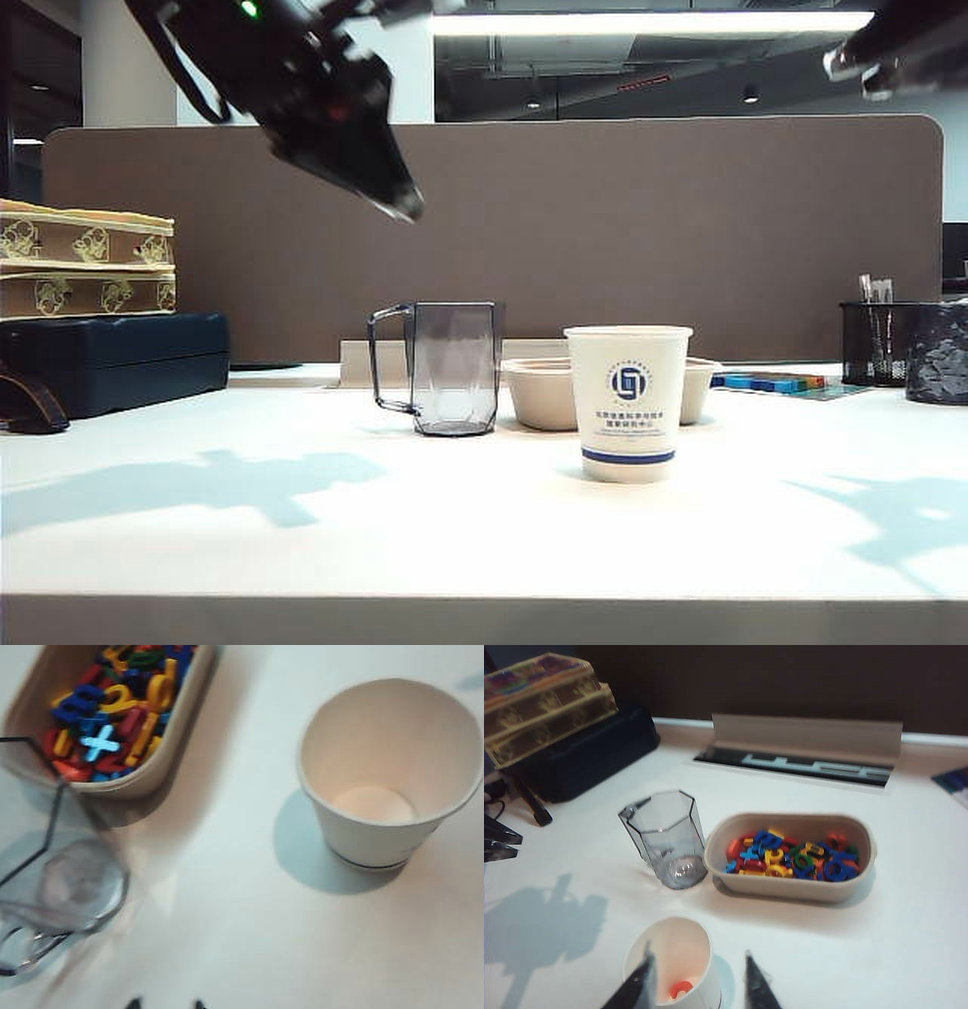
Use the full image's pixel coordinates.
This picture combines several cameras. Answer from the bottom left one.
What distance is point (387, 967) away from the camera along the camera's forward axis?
0.823ft

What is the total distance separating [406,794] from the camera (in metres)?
0.28

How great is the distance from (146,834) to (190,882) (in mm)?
44

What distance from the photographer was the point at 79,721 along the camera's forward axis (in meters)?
0.31

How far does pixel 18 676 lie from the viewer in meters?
0.37

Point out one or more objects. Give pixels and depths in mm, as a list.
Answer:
- paper cup (391, 772): 271 mm

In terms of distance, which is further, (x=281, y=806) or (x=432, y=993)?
(x=281, y=806)

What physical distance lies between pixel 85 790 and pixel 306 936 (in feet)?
0.47

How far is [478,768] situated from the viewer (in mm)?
197

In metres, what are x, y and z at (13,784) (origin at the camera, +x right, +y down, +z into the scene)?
(-0.112, -0.021, 0.232)

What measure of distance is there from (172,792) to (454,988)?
191 mm

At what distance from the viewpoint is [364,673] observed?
0.32m

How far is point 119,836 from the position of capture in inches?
11.91

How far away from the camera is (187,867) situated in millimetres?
287

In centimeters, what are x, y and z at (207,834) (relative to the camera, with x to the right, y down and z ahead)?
(-2.1, 0.5, 29.4)

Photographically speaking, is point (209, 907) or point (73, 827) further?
point (209, 907)

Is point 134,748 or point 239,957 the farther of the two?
point 134,748

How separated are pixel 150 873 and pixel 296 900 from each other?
0.09 metres
